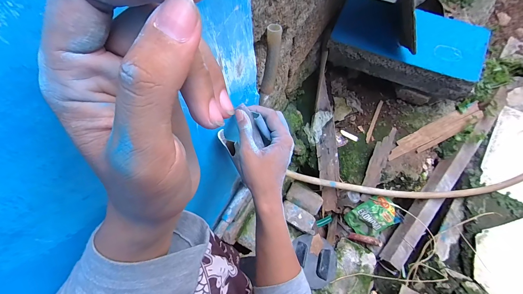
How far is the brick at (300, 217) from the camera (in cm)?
71.3
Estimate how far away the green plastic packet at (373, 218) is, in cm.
75.6
